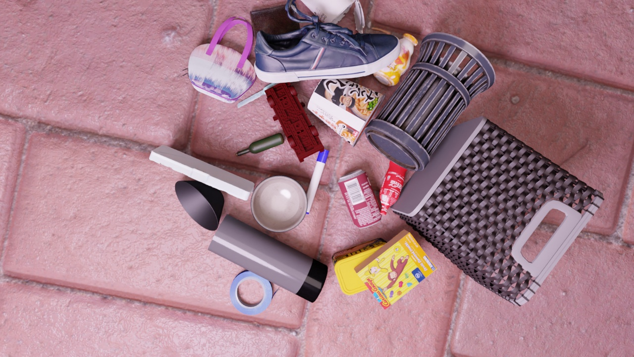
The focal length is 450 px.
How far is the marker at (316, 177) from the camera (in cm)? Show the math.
Opposite edges: (325, 149), (306, 214)
Real span across the view ≈ 14.4 cm
Span in pixels = √((325 - 306)² + (214 - 149)²) = 68 px
Depth = focal length · real span / span in pixels = 450 · 14.4 / 68 = 95.3 cm
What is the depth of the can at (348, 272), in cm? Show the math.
Opposite edges: (332, 260), (386, 242)
Real span across the view ≈ 11.8 cm
Span in pixels = √((386 - 332)² + (260 - 242)²) = 57 px
Depth = focal length · real span / span in pixels = 450 · 11.8 / 57 = 93.2 cm
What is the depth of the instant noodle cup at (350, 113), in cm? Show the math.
Opposite edges: (315, 88), (369, 121)
Real span across the view ≈ 12.9 cm
Span in pixels = √((369 - 315)² + (121 - 88)²) = 63 px
Depth = focal length · real span / span in pixels = 450 · 12.9 / 63 = 92.1 cm
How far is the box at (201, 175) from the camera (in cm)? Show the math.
Opposite edges: (152, 150), (251, 193)
Real span across the view ≈ 21.3 cm
Span in pixels = √((251 - 152)² + (193 - 150)²) = 108 px
Depth = focal length · real span / span in pixels = 450 · 21.3 / 108 = 88.8 cm
